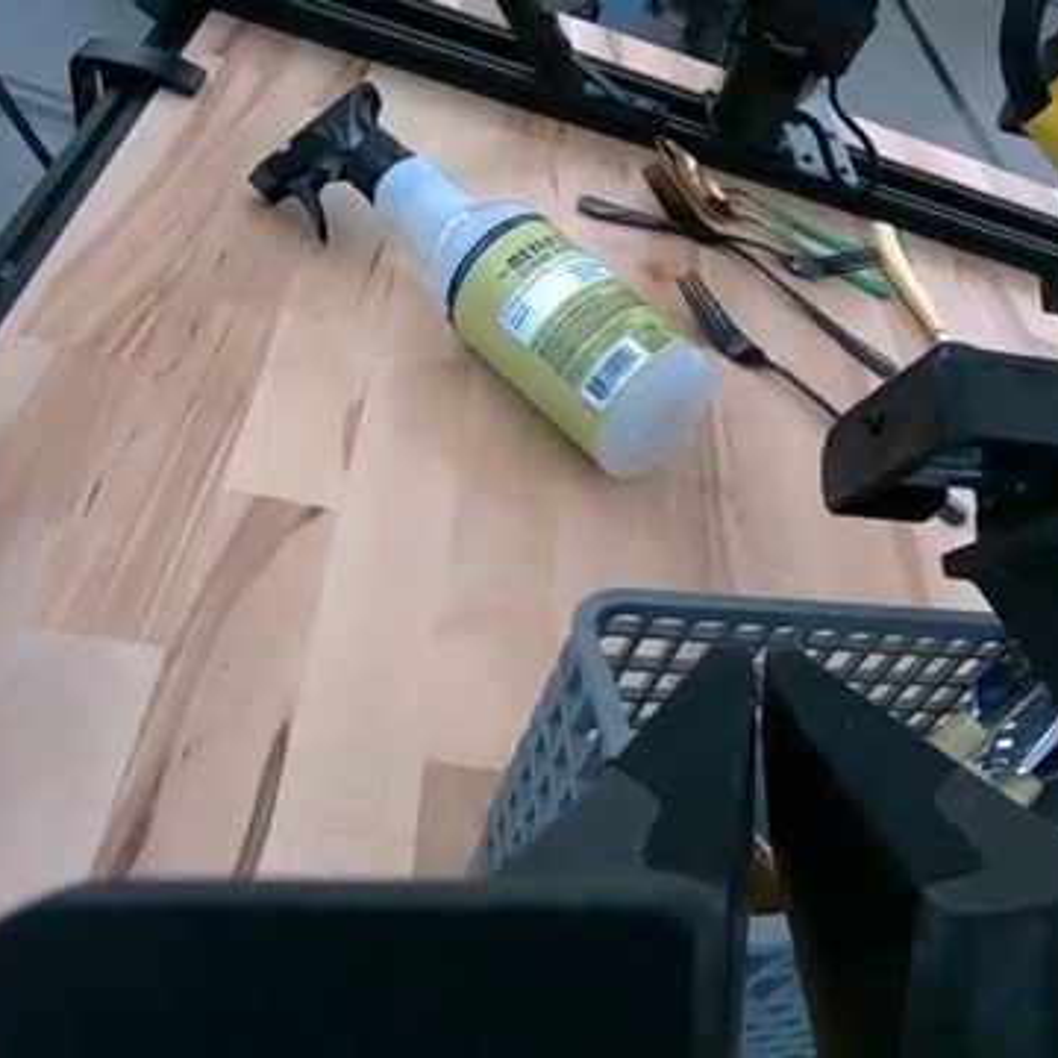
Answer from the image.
the yellow-green label located at <553, 321> width - 6.5 cm
the yellow-green label located at <553, 321> z distance from camera - 40.7 cm
the dark utensil located at <730, 339> depth estimate - 53.6 cm
